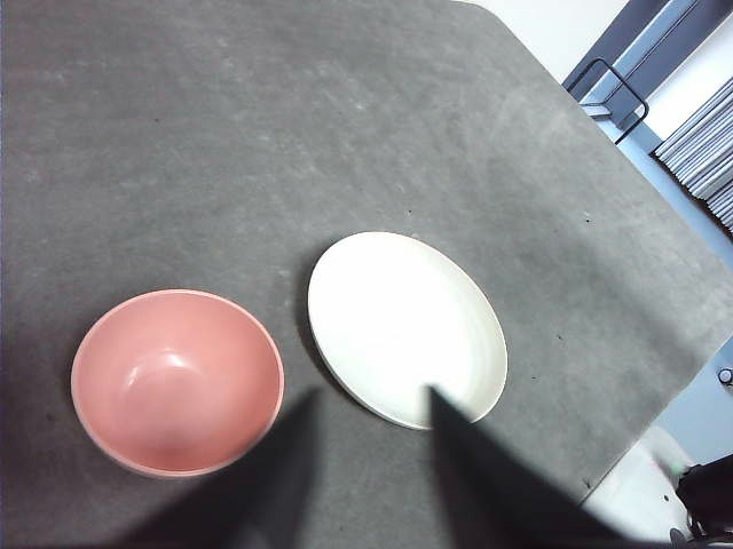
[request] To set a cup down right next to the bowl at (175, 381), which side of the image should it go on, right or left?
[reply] left
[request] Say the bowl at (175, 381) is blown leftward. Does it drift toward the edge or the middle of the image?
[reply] the edge
